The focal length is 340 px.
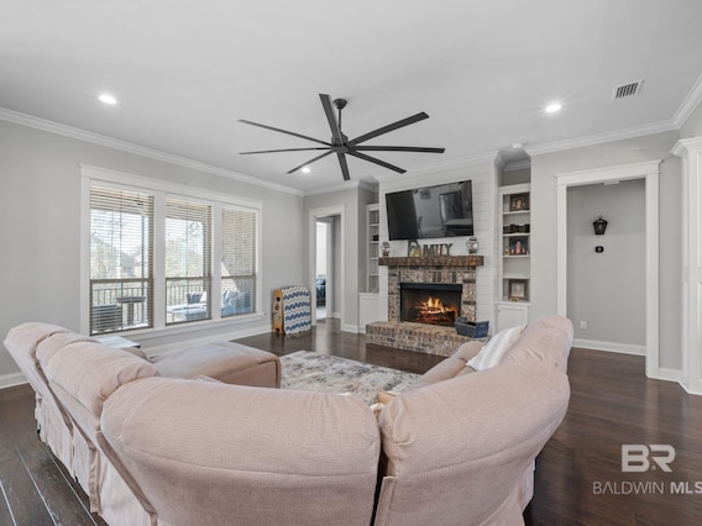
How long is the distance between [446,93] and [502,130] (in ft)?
4.08

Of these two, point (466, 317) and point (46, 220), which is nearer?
point (46, 220)

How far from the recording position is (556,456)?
2.22 metres

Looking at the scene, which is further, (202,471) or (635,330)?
(635,330)

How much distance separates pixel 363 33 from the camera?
2.28 metres

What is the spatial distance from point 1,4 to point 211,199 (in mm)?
3354

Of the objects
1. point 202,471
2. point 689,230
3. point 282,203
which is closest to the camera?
point 202,471

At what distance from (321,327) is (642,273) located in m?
5.13

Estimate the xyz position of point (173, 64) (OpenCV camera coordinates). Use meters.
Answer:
(-1.39, -1.55, 2.63)

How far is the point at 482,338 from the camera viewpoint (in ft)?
14.2

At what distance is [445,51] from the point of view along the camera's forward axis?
245 cm

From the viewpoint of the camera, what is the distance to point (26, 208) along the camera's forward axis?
3.57m

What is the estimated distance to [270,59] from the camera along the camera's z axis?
256cm

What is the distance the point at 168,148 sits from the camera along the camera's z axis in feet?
14.8

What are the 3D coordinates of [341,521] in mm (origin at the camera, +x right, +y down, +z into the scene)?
(-23, 636, 826)

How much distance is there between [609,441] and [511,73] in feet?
9.48

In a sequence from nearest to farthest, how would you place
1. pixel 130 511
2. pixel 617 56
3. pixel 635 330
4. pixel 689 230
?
1. pixel 130 511
2. pixel 617 56
3. pixel 689 230
4. pixel 635 330

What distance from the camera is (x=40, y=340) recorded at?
174 cm

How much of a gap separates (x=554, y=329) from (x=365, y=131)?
2.88m

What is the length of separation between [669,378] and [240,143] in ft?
18.5

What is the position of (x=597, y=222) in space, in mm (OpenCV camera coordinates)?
(3487, -568, 4772)

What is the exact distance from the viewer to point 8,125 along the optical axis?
3.46m
